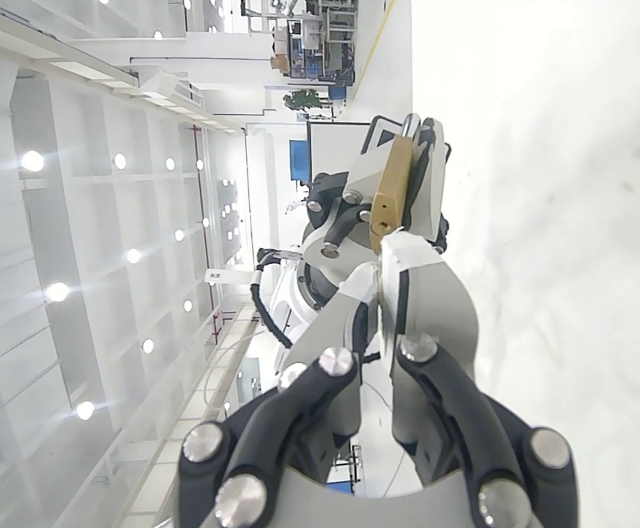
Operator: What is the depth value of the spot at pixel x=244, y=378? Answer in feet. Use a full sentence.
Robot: The camera sees the spot at pixel x=244, y=378 at a depth of 17 ft.
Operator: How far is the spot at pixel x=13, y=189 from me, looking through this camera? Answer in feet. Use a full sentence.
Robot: Looking through the camera, the spot at pixel x=13, y=189 is about 10 ft away.
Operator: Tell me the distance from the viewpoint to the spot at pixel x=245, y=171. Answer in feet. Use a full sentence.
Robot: The estimated depth of the spot at pixel x=245, y=171 from the camera is 19 ft.
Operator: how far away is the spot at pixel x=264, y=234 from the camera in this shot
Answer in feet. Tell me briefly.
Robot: The depth at the spot at pixel x=264, y=234 is 19 ft.
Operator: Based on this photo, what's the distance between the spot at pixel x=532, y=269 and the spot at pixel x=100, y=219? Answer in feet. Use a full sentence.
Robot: Between the spot at pixel x=532, y=269 and the spot at pixel x=100, y=219, the distance is 15 ft.
